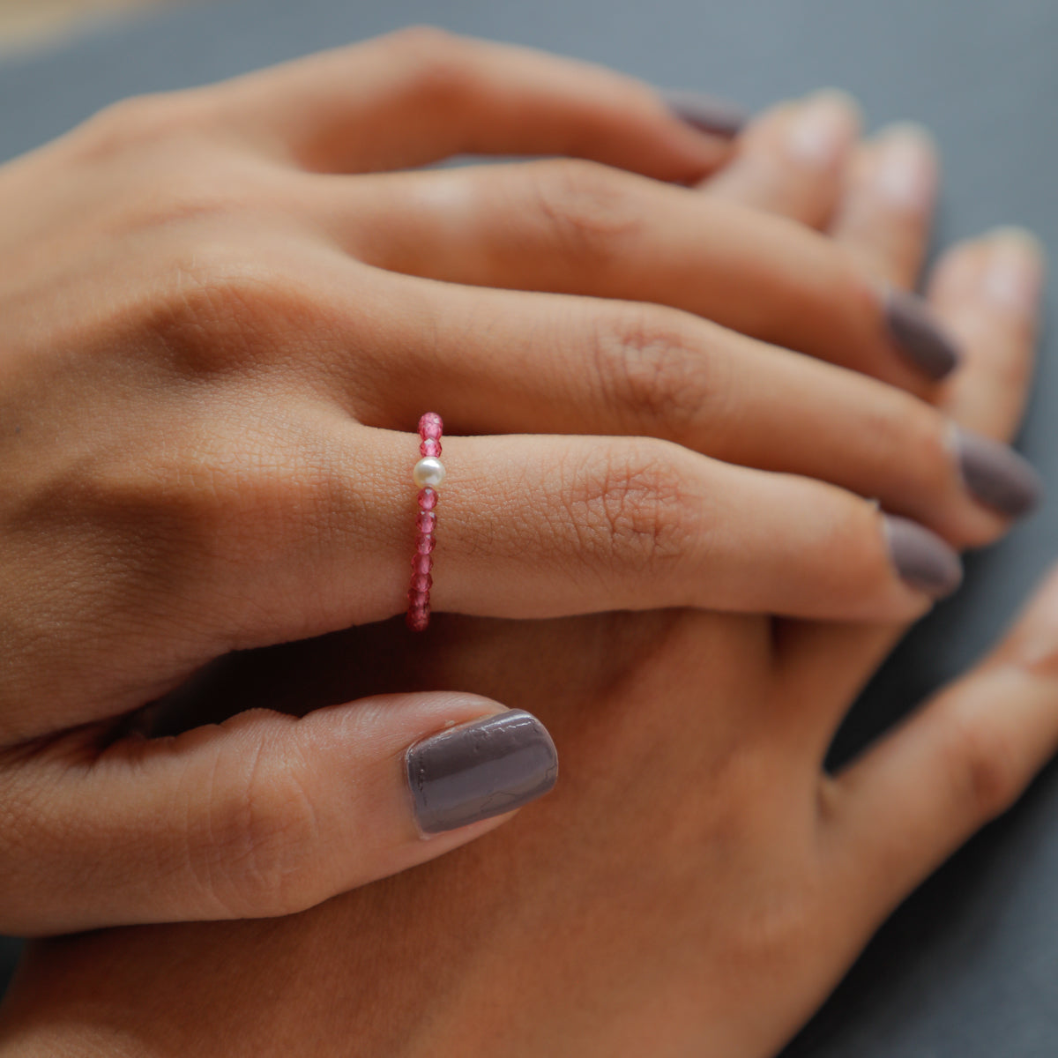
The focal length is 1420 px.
what's the gap in depth from the spot at column 37, row 753 to the spot at column 842, row 800
=> 2.4 centimetres
Compute the depth of the ring at column 424, row 522 in camera coordinates.
=> 12.9 centimetres
How far back from the lens is the spot at column 905, row 193?
=> 19.0 centimetres
What's the camera's distance to the spot at column 8, row 860?
=> 12.5 centimetres
Distance, the spot at column 8, row 860 to the ring at column 424, row 522?
=> 4.7 centimetres
Checking: how far is the spot at column 842, row 800 from the spot at column 37, row 753?
=> 8.2 centimetres
